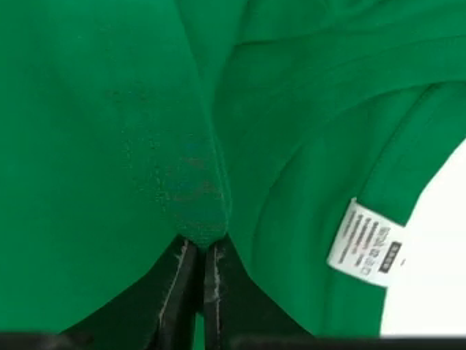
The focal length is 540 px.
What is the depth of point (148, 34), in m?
0.211
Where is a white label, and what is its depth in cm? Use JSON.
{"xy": [365, 239], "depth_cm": 21.9}
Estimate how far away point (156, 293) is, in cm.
9.9
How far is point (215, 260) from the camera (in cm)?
12.0
